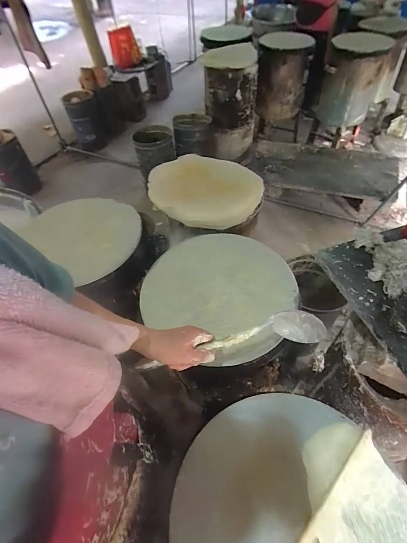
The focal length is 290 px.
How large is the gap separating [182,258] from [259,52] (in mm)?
2002

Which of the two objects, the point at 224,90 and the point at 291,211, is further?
the point at 291,211

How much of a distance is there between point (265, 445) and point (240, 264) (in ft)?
1.376

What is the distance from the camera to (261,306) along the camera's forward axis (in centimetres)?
69.0

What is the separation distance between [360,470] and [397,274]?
44.1cm

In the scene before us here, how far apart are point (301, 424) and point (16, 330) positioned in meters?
0.532

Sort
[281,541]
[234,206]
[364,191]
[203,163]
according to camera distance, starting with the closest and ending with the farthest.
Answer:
[281,541] < [234,206] < [203,163] < [364,191]

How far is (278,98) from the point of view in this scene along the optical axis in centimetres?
232.8

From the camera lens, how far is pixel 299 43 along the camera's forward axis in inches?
77.41

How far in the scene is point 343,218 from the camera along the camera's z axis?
84.54 inches

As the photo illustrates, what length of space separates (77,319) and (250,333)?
32.2cm

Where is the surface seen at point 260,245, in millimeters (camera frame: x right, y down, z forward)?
(165, -74, 833)

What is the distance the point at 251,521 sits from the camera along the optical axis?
47.4 cm

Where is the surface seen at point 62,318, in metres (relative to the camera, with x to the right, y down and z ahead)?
(-0.116, 0.039, 0.239)

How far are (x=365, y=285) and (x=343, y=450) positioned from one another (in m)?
0.396

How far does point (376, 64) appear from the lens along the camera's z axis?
2093mm

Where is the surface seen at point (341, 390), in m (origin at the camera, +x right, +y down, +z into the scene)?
(0.364, 0.314, 0.763)

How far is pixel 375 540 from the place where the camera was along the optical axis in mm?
440

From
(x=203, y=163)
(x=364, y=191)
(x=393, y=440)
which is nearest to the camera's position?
(x=393, y=440)

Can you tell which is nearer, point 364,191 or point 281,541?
point 281,541

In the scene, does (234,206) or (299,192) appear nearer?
(234,206)

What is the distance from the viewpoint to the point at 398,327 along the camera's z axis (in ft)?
2.057

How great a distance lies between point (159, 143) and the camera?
204.3 centimetres
